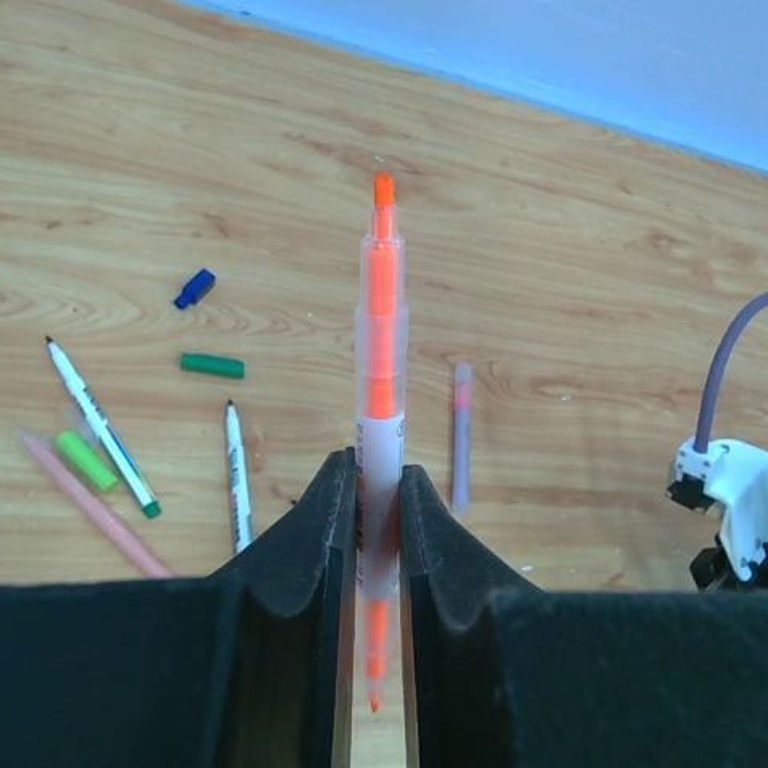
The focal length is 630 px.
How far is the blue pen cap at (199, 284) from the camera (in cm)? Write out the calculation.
True size ≈ 3.5 cm
Endpoints: (177, 308), (212, 272)
Size in pixels = √((212 − 177)² + (308 − 272)²) = 50 px
Depth = focal length × true size ÷ size in pixels = 630 × 3.5 ÷ 50 = 44.1 cm
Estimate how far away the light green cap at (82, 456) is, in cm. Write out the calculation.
True size ≈ 4.3 cm
Endpoints: (60, 434), (111, 486)
Size in pixels = √((111 − 60)² + (486 − 434)²) = 73 px
Depth = focal length × true size ÷ size in pixels = 630 × 4.3 ÷ 73 = 37.1 cm
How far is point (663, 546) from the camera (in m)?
0.497
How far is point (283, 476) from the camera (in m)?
0.416
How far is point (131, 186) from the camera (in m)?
0.469
